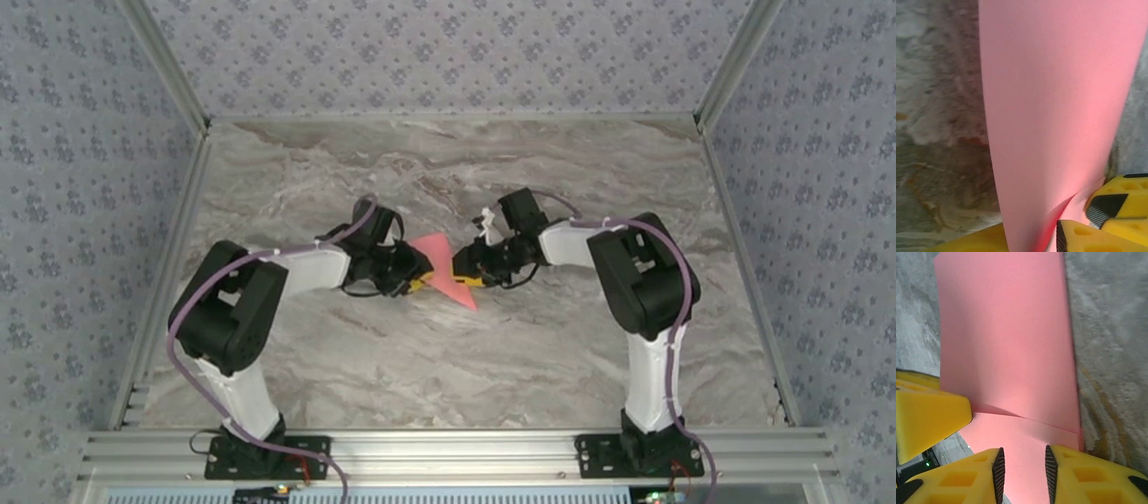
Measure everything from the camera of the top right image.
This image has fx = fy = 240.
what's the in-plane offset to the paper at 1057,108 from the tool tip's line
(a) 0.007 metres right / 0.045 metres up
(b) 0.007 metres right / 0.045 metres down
(a) 0.007 metres right / 0.045 metres up
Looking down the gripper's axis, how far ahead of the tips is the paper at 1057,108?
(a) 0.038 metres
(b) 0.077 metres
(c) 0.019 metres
(c) 0.019 metres
